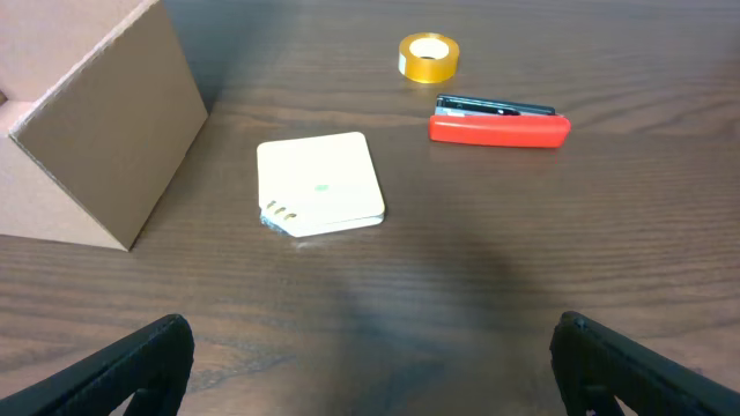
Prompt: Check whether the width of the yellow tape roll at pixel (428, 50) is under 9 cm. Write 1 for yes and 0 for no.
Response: 1

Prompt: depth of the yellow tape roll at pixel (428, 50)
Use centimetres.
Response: ~35.0 cm

